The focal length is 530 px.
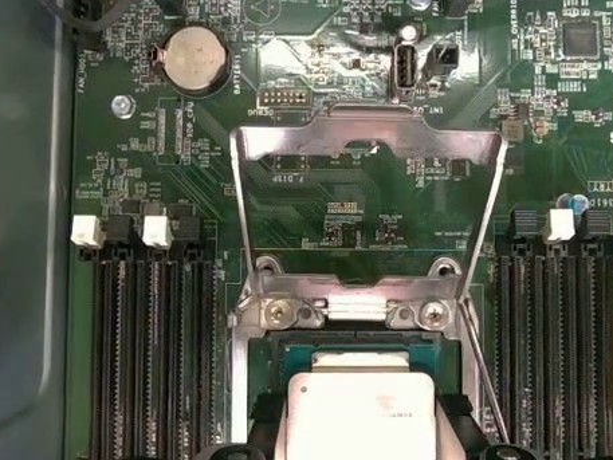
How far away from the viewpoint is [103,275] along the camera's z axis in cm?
16.7

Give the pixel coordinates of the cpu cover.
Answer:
[366,128]

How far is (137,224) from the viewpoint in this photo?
0.558 feet

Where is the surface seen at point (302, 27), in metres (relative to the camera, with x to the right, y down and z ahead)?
(-0.001, -0.065, 0.169)

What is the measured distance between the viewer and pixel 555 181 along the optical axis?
16.3 centimetres

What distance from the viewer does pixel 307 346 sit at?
6.28 inches

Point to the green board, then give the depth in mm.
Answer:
(346,15), 168 mm

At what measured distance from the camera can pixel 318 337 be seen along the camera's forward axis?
6.31 inches

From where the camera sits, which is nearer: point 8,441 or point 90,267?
point 8,441

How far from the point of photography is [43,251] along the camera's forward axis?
162mm

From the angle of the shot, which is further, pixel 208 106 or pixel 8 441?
pixel 208 106

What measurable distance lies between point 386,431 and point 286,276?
5.4cm

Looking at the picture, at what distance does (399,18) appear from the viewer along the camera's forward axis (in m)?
0.167

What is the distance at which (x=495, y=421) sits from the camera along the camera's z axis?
0.161 m

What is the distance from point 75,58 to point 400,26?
105 millimetres

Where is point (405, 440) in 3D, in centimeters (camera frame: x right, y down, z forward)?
(2.9, 6.1, 15.6)

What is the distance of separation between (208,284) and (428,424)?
7.7 cm

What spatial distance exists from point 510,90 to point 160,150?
11.3 cm
